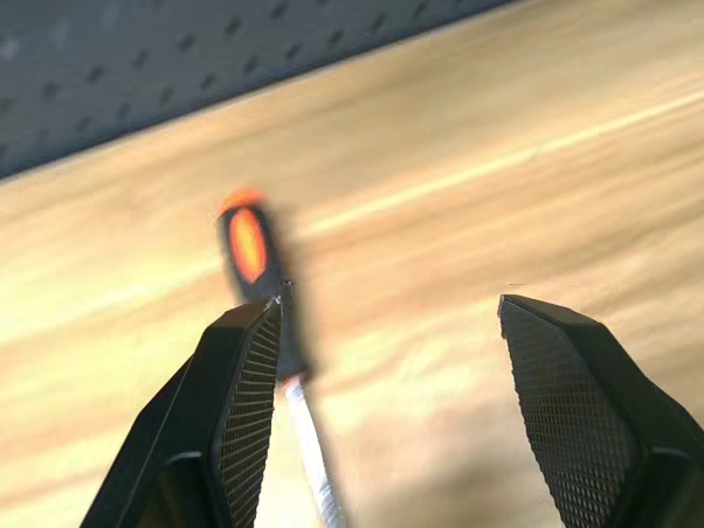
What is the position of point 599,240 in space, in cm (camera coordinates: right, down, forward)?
(10.6, -1.0, 19.5)

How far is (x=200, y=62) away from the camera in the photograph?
0.265 metres

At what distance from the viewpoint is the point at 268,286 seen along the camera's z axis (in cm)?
19.5

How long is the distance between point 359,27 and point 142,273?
186 mm

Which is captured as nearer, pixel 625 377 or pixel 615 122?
pixel 625 377

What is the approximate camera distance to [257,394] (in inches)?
3.15

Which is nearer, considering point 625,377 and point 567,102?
point 625,377

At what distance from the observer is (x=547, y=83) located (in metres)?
0.236

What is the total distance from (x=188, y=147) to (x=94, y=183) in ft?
0.196

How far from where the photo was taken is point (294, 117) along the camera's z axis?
0.257 meters

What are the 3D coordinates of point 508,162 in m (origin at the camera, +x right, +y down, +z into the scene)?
(0.075, -0.048, 0.220)

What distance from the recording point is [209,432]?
0.062 metres

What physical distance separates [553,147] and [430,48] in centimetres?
9.5

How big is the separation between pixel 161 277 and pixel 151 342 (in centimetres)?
3.3

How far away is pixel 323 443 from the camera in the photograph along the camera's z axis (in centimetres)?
18.1

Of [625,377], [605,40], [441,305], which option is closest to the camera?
[625,377]

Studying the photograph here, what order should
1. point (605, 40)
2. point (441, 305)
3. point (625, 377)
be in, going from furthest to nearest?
point (605, 40) → point (441, 305) → point (625, 377)

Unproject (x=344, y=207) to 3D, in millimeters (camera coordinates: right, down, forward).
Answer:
(-4, -28, 225)

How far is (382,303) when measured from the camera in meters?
0.201

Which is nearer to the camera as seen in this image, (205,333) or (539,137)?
(205,333)

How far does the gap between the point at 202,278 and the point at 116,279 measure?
4.9 centimetres

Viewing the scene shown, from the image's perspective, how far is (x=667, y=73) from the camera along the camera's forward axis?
22.6cm

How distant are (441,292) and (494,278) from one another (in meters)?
0.023
